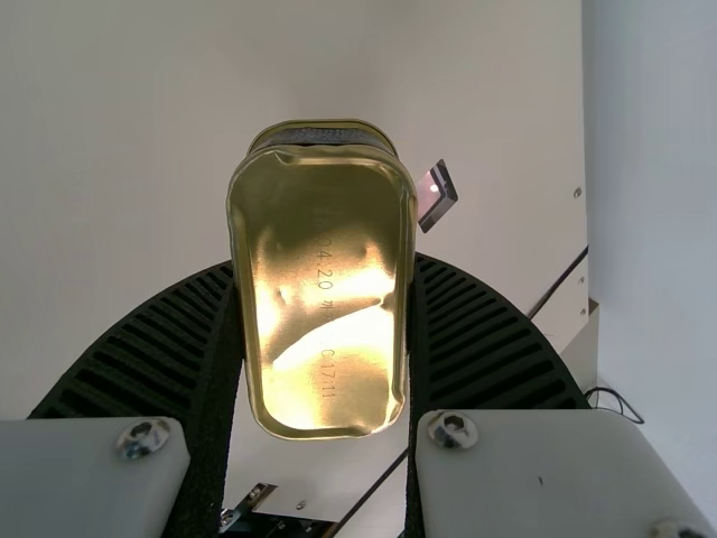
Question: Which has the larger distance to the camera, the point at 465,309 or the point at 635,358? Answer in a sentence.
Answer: It would be the point at 635,358.

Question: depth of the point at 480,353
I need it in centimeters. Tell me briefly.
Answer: 9.2 centimetres from the camera.

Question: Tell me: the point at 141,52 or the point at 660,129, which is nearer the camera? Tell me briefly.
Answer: The point at 141,52, it seems.

